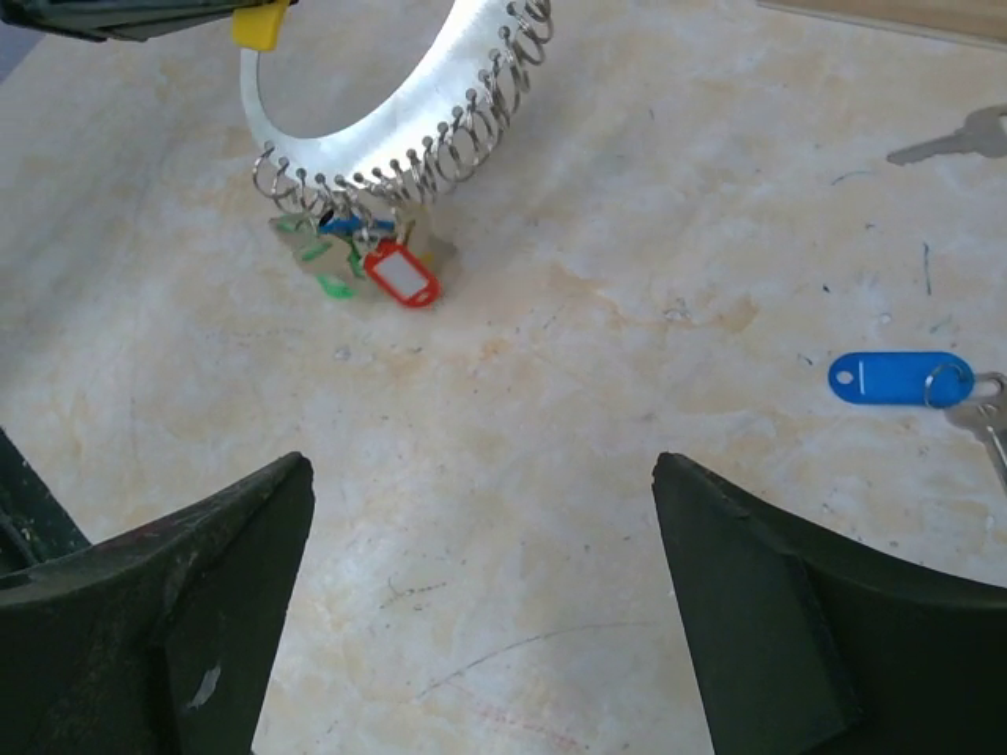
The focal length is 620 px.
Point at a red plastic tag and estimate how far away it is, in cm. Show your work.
Pixel: (394, 266)
Opposite edges: (386, 291), (418, 260)
Size in pixels = √((418 - 386)² + (291 - 260)²) = 45 px
Physical size ≈ 2.2 cm
Distance from the camera = focal length · physical size / size in pixels = 620 · 2.2 / 45 = 30.3 cm
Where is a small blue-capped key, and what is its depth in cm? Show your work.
Pixel: (907, 378)
Opposite edges: (902, 353), (902, 405)
Size in pixels = 405 - 353 = 52 px
Physical size ≈ 2.1 cm
Distance from the camera = focal length · physical size / size in pixels = 620 · 2.1 / 52 = 25.0 cm
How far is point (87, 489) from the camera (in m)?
0.35
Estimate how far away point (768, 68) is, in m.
0.31
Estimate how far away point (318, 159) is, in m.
0.25
